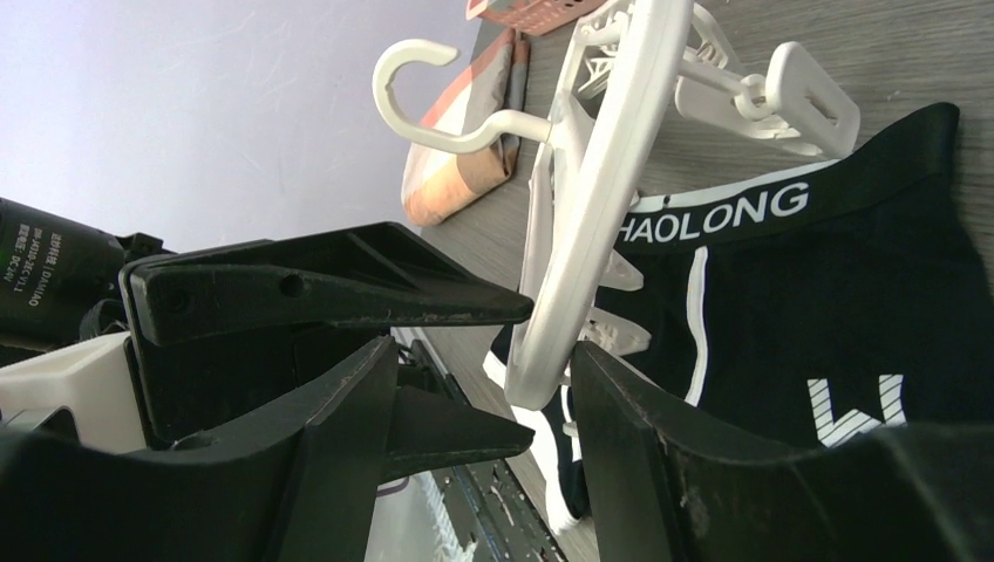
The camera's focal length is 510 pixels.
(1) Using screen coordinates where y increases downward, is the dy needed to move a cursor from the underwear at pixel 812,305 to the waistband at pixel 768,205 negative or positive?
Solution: Negative
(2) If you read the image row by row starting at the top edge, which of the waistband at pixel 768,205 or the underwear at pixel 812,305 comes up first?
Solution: The waistband
